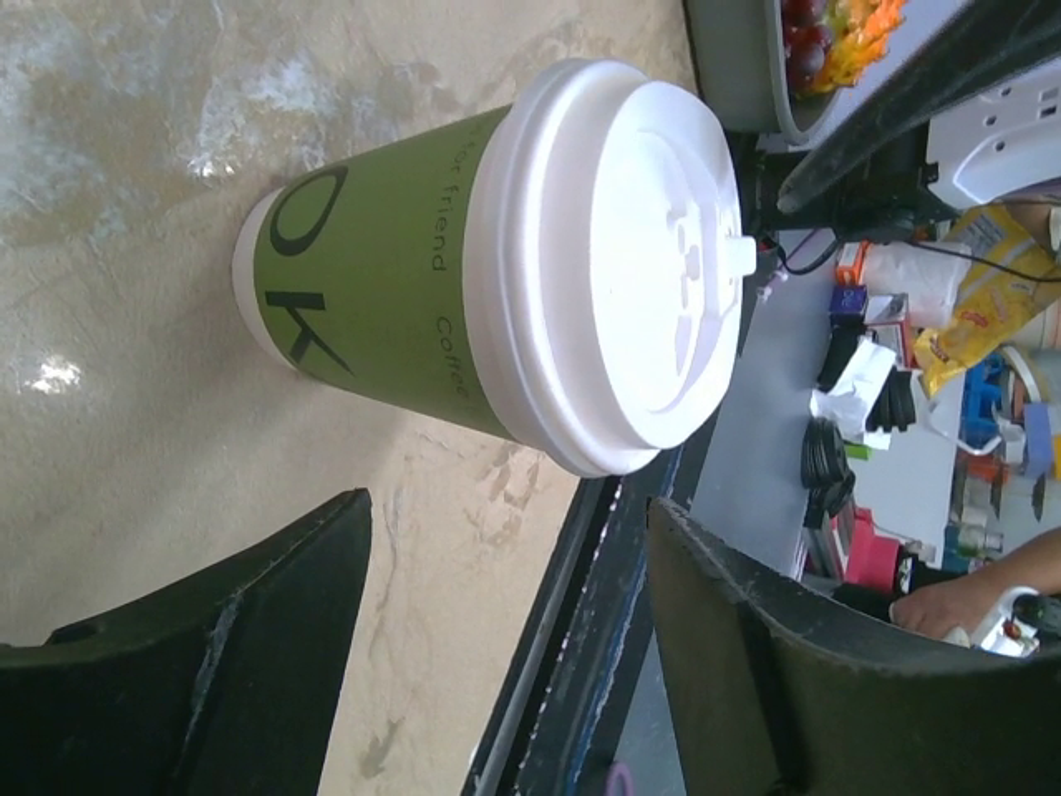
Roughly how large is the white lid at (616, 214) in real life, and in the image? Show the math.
Real size ≈ 7.7 cm
Opposite edges: (563, 462), (646, 78)
Size in the image = √((646 − 563)² + (462 − 78)²) = 393 px
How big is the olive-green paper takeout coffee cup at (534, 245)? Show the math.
Real size ≈ 11.4 cm
Opposite edges: (324, 169), (738, 319)
Size in the image = √((738 − 324)² + (319 − 169)²) = 440 px
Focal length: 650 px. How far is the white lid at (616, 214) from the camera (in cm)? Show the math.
Depth = focal length × real size ÷ size in the image = 650 × 7.7 ÷ 393 = 12.7 cm
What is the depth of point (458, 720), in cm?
29.2
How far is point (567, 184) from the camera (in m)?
0.109
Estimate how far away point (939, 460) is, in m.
2.178
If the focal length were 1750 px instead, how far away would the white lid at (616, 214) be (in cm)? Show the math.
Depth = focal length × real size ÷ size in the image = 1750 × 7.7 ÷ 393 = 34.3 cm
